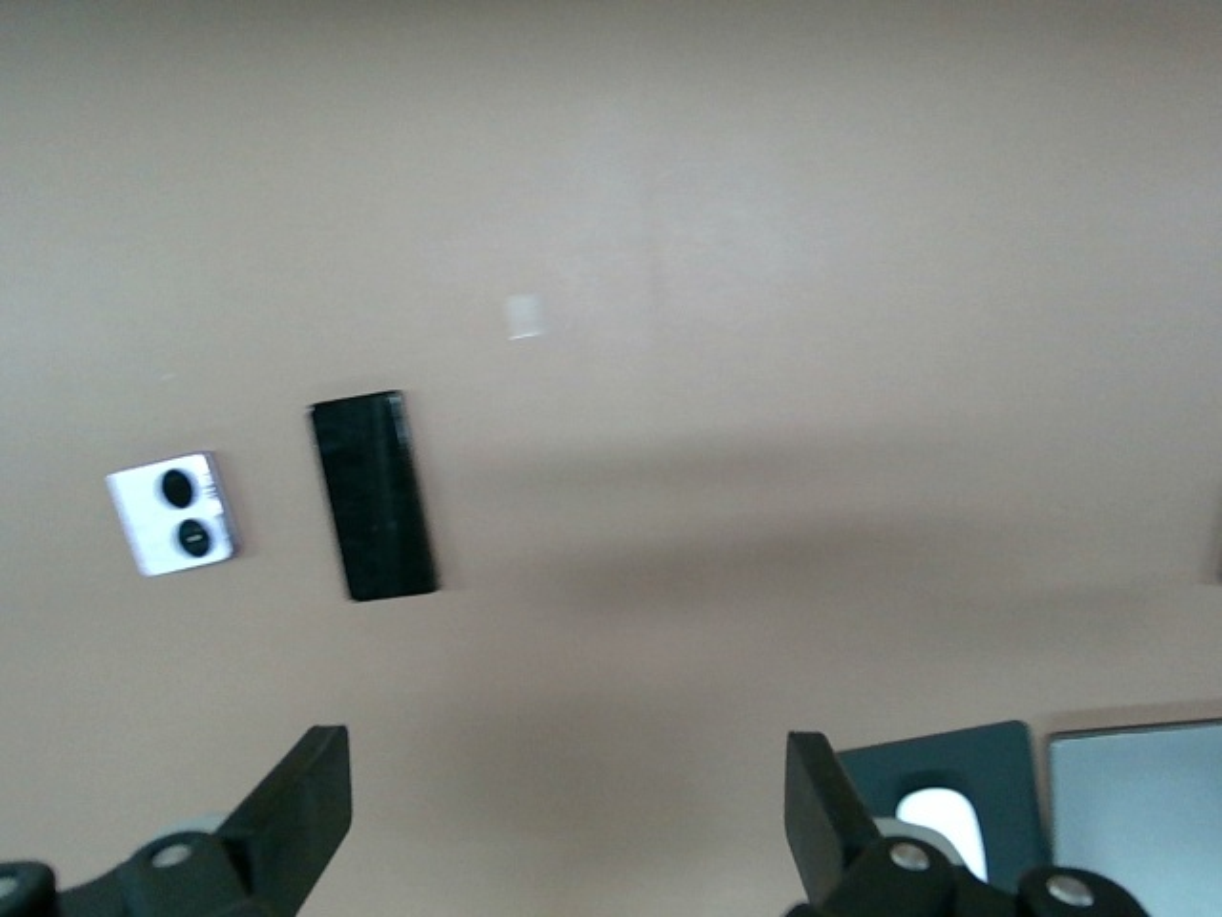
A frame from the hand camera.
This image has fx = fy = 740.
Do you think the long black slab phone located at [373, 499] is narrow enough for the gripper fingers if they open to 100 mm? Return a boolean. true
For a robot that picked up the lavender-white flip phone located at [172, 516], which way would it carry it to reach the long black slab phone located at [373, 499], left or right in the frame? right
